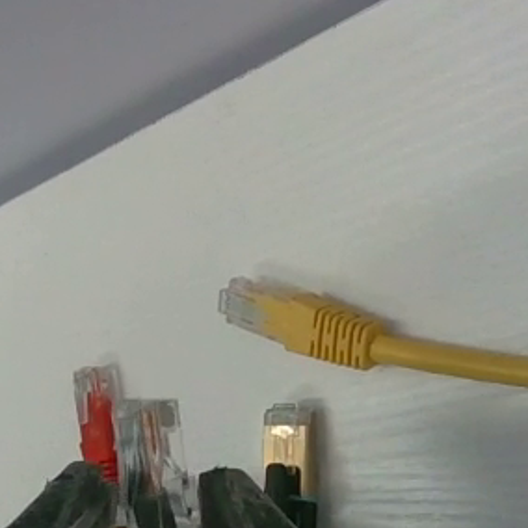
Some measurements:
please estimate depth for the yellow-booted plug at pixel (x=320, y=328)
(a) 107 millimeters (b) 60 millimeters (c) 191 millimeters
c
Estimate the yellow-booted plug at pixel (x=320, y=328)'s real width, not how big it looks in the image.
15 millimeters
